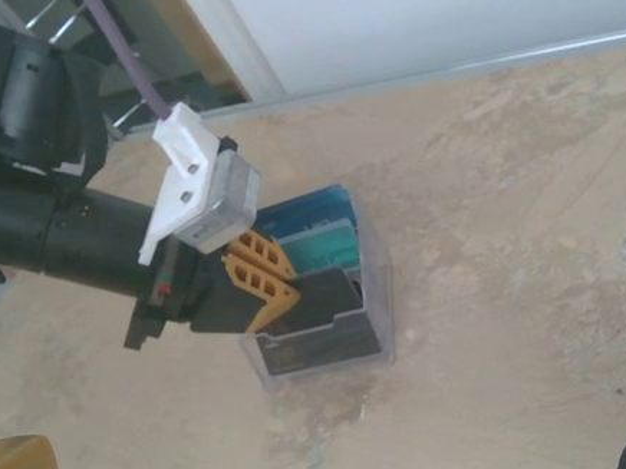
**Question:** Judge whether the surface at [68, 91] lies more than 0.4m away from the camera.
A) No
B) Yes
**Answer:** A) No

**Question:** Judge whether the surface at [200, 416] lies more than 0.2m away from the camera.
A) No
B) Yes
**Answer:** B) Yes

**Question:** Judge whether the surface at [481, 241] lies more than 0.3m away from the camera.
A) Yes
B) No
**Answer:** A) Yes

